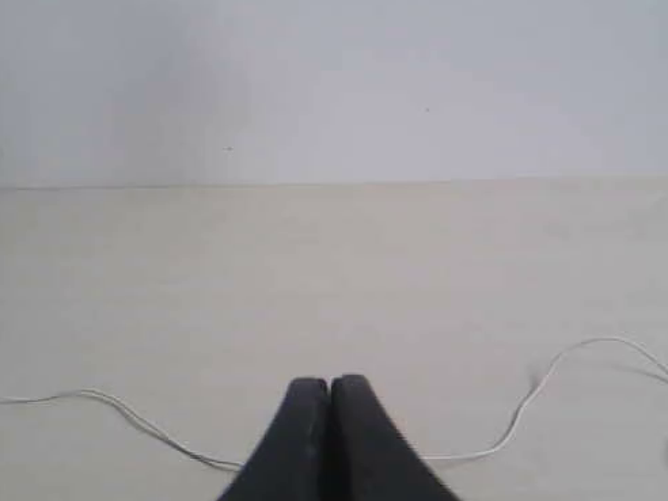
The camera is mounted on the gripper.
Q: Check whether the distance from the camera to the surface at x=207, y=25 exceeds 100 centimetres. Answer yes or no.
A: No
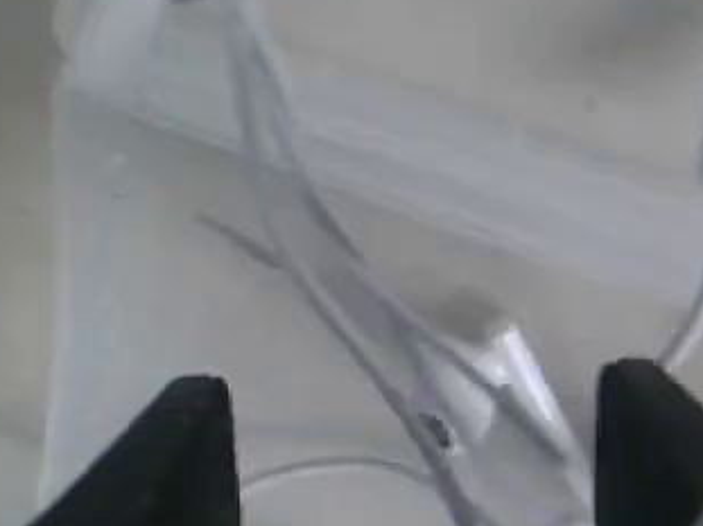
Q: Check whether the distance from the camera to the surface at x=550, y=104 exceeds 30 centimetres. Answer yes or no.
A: No
